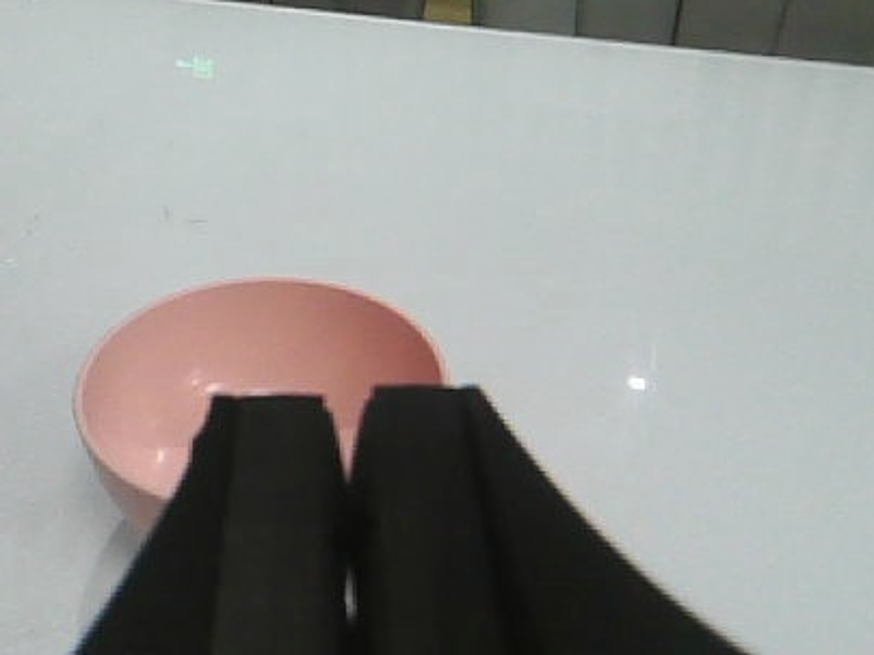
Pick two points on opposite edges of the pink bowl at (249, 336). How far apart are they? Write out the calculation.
Actual span ≈ 13.4 cm
Edge pixels: (85, 439), (412, 324)
Apparent span = √((412 − 85)² + (439 − 324)²) = 347 px
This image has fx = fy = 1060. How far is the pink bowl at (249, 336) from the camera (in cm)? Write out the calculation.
Distance = focal length × actual span / apparent span = 1060 × 13.4 / 347 = 40.9 cm
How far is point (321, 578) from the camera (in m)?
0.080
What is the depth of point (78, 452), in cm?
43.5
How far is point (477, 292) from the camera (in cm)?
54.8
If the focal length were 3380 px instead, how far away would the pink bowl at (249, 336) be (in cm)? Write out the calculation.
Distance = focal length × actual span / apparent span = 3380 × 13.4 / 347 = 130.5 cm
